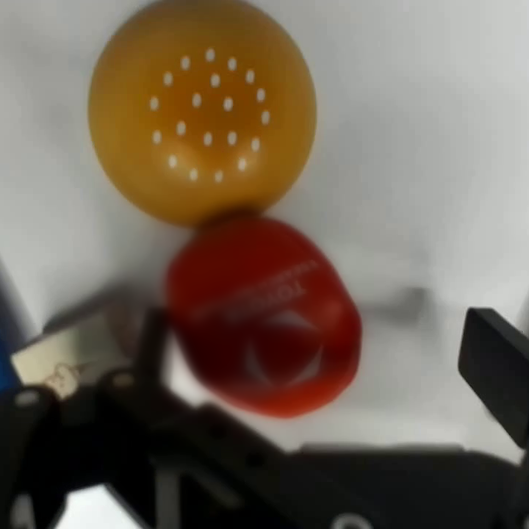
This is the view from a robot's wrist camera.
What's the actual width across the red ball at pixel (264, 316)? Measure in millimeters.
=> 48 millimeters
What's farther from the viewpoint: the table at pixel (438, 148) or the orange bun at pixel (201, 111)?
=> the table
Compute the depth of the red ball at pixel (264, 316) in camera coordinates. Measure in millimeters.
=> 143 millimeters
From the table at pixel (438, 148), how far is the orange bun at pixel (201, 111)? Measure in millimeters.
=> 85 millimeters
